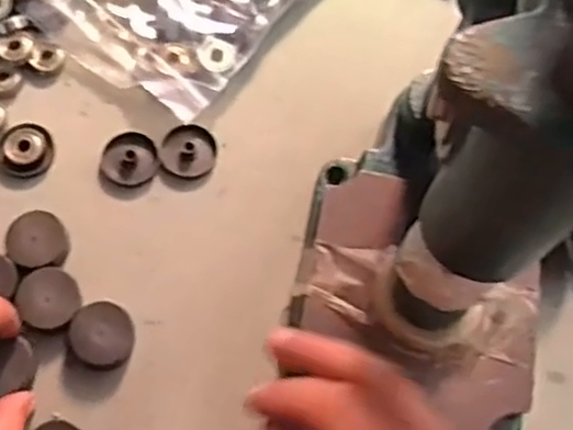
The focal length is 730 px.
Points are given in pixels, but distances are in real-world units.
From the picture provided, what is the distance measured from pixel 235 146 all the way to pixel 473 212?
0.651 feet

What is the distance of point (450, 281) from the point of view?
0.989 feet

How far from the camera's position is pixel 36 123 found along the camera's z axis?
415 millimetres

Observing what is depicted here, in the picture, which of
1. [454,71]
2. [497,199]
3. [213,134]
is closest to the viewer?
[454,71]

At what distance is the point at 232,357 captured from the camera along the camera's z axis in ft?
1.234

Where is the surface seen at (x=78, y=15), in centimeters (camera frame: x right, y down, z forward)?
(-12.9, -12.4, 43.7)

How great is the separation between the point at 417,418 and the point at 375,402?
0.055ft

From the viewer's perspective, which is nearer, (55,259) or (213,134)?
(55,259)

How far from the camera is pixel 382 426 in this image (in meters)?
0.266

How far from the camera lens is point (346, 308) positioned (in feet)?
1.184

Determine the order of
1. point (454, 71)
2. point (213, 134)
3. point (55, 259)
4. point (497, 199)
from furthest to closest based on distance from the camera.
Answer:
1. point (213, 134)
2. point (55, 259)
3. point (497, 199)
4. point (454, 71)

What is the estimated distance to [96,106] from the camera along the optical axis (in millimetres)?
426

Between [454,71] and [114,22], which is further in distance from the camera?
[114,22]

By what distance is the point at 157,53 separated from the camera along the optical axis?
426mm

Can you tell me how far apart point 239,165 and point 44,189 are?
11.3cm

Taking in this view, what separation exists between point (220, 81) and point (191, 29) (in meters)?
0.036

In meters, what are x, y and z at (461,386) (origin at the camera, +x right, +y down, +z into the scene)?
(0.081, 0.080, 0.352)

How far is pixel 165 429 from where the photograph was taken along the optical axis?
1.188 ft

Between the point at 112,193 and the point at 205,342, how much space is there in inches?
3.96

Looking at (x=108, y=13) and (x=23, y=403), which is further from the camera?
(x=108, y=13)

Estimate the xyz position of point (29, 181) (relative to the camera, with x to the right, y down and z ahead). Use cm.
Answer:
(-14.8, -1.9, 40.5)

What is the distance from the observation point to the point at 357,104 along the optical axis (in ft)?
1.421

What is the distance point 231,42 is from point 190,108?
50 mm
